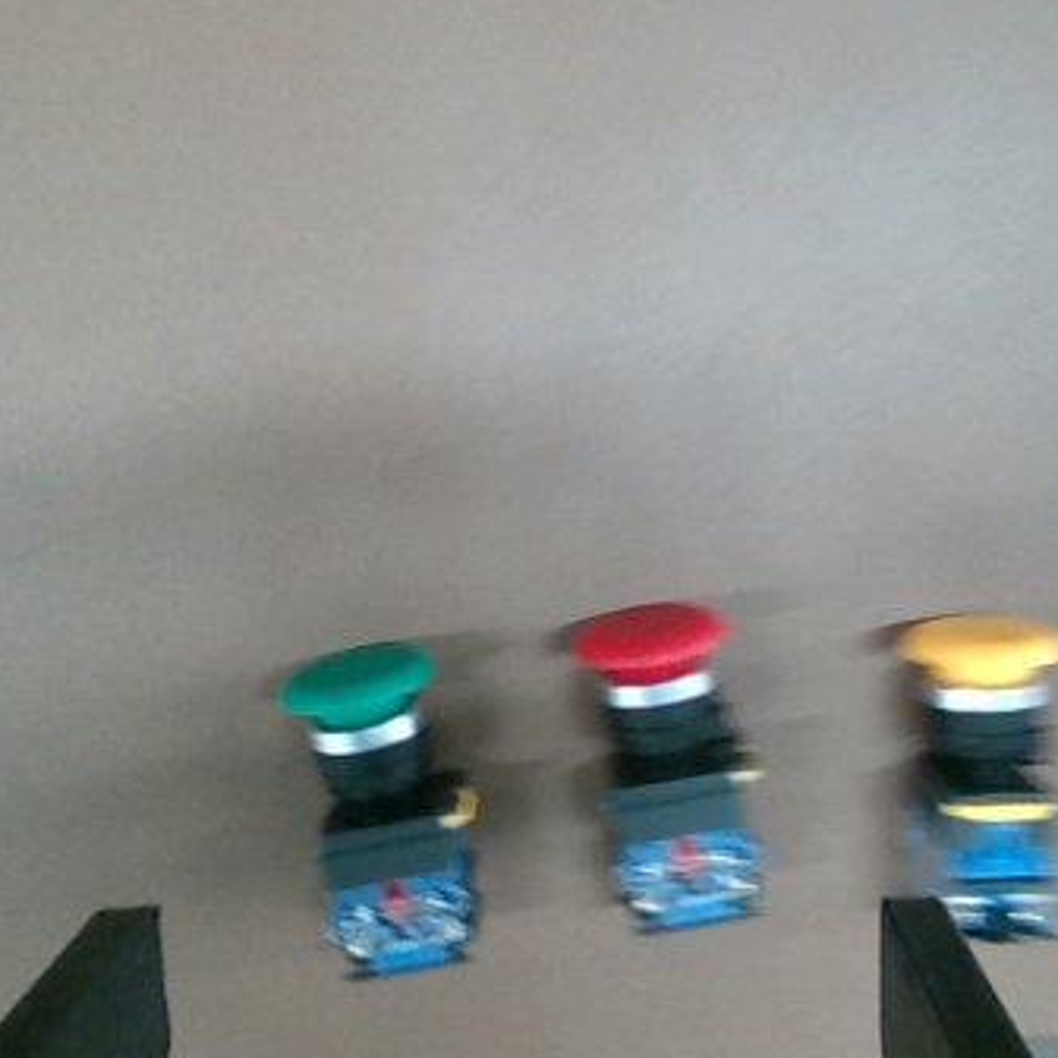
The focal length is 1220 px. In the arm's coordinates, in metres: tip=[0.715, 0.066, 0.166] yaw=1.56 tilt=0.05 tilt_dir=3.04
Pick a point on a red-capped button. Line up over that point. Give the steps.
Red-capped button: pixel (640, 647)
Where the gripper would land: (554, 664)
Error right in the image ≈ 0.022 m
Error up in the image ≈ 0.010 m
Image right, in the arm's axes = (cos(yaw), sin(yaw)) = (cos(1.56), sin(1.56)) = (0.011, 1.000)
Image up, in the arm's axes = (-sin(yaw), cos(yaw)) = (-1.000, 0.011)
Move = error right × image right + error up × image up = 0.022 × (0.011, 1.000) + 0.010 × (-1.000, 0.011) = (-0.010, 0.022) m
Goal = tip + move = (0.715, 0.066) + (-0.010, 0.022) = (0.705, 0.088) m
Length of the move = √((-0.010)² + 0.022²) = 0.024 m
Lined up to begin with (within 0.02 m)? 0.024 ≥ 0.02, so no
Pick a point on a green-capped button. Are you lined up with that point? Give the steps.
Green-capped button: pixel (354, 688)
Where the gripper would land: (554, 664)
Error right in the image ≈ -0.049 m
Error up in the image ≈ 0.000 m
Image right, in the arm's axes = (cos(yaw), sin(yaw)) = (cos(1.56), sin(1.56)) = (0.011, 1.000)
Image up, in the arm's axes = (-sin(yaw), cos(yaw)) = (-1.000, 0.011)
Move = error right × image right + error up × image up = -0.049 × (0.011, 1.000) + 0.000 × (-1.000, 0.011) = (-0.001, -0.049) m
Goal = tip + move = (0.715, 0.066) + (-0.001, -0.049) = (0.714, 0.017) m
Length of the move = √((-0.001)² + (-0.049)²) = 0.049 m
Lined up (within 0.02 m)? 0.049 ≥ 0.02, so no
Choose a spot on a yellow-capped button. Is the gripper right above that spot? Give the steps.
Yellow-capped button: pixel (961, 650)
Where the gripper would land: (554, 664)
Error right in the image ≈ 0.103 m
Error up in the image ≈ 0.007 m
Image right, in the arm's axes = (cos(yaw), sin(yaw)) = (cos(1.56), sin(1.56)) = (0.011, 1.000)
Image up, in the arm's axes = (-sin(yaw), cos(yaw)) = (-1.000, 0.011)
Move = error right × image right + error up × image up = 0.103 × (0.011, 1.000) + 0.007 × (-1.000, 0.011) = (-0.006, 0.103) m
Goal = tip + move = (0.715, 0.066) + (-0.006, 0.103) = (0.709, 0.169) m
Length of the move = √((-0.006)² + 0.103²) = 0.103 m
Lined up (within 0.02 m)? 0.103 ≥ 0.02, so no
